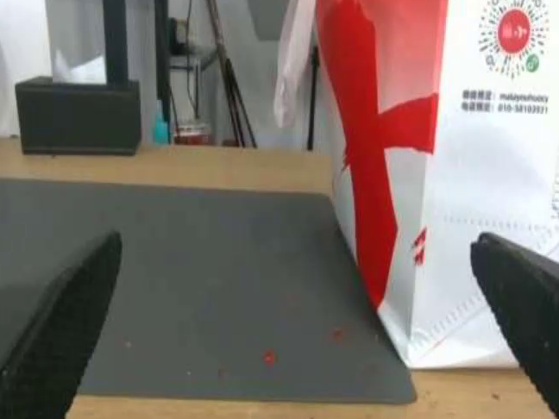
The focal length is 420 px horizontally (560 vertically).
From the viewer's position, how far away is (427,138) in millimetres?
299

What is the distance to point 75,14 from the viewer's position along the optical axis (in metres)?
0.915

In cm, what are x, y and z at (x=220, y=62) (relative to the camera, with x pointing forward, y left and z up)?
(282.2, 39.0, 73.1)

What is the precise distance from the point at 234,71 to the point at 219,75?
0.109 m

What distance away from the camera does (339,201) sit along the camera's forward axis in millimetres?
435

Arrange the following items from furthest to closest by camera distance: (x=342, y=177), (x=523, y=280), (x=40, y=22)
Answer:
(x=40, y=22)
(x=342, y=177)
(x=523, y=280)

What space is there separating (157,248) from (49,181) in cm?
28.6

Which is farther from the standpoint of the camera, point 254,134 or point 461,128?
point 254,134

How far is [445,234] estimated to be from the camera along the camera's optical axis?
30.7cm

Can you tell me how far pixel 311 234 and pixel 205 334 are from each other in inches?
9.04

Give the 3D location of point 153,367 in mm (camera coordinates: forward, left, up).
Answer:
(306, 94, -89)

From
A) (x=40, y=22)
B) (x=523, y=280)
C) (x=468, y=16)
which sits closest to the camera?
(x=523, y=280)

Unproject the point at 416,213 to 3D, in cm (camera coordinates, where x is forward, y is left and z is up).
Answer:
(31.1, -10.0, -0.2)

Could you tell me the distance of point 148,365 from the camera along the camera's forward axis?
1.009 ft

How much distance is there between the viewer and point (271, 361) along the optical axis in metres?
0.322

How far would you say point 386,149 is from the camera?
0.324 meters

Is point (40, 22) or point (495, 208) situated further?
point (40, 22)

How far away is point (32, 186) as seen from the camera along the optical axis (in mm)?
616

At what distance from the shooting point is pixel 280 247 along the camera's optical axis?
1.660 feet

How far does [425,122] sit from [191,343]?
21.7 cm

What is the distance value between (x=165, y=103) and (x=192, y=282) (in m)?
1.011

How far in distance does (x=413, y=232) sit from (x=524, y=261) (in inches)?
8.66

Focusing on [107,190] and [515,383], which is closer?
[515,383]
